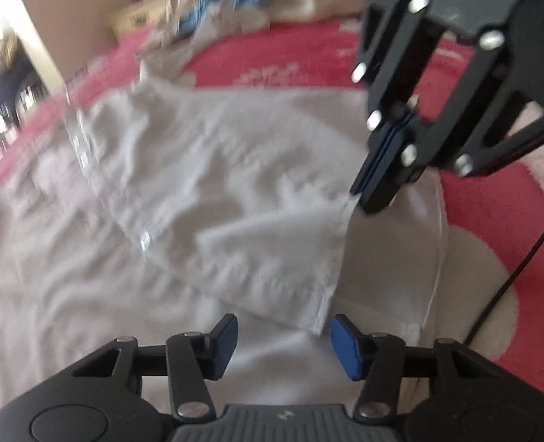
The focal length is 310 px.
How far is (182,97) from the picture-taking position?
330mm

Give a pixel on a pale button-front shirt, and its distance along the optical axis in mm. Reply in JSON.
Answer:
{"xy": [200, 198], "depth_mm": 244}

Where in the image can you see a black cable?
(526, 261)

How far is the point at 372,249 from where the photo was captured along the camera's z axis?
179mm

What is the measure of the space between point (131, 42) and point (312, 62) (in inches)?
28.08

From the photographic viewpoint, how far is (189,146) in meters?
0.284

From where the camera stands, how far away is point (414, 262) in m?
0.175

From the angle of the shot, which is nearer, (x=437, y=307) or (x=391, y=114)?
(x=391, y=114)

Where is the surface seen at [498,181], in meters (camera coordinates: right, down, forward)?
(0.190, -0.039, 0.208)

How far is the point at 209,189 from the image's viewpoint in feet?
0.810

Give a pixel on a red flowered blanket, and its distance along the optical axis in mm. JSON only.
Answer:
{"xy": [487, 223], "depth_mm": 189}

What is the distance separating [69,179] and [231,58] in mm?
294

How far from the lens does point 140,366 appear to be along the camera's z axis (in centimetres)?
8.2

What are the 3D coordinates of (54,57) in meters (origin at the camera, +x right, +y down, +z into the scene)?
(-1.257, -0.980, 1.257)

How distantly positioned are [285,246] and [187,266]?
7.2 cm

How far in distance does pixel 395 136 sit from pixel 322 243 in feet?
0.291

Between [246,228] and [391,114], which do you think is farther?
[246,228]

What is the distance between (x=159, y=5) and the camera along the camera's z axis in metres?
1.202

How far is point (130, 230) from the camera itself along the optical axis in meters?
0.243

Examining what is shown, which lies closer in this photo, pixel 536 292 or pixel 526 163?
pixel 536 292
